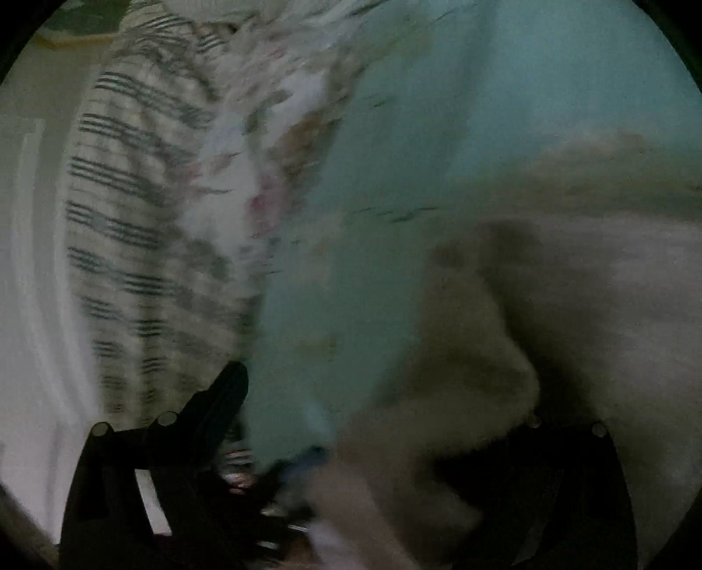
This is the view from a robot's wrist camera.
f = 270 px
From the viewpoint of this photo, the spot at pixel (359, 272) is 8.1 in away.
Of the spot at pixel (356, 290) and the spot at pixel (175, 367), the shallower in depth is the spot at pixel (356, 290).
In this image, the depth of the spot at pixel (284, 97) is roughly 10.1 in.
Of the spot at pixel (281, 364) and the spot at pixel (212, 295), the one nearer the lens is the spot at pixel (281, 364).
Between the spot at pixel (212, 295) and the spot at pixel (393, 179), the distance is 16.0 in.
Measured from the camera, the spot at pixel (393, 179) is 6.6 in away.
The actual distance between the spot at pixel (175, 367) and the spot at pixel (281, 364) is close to 10.8 in.
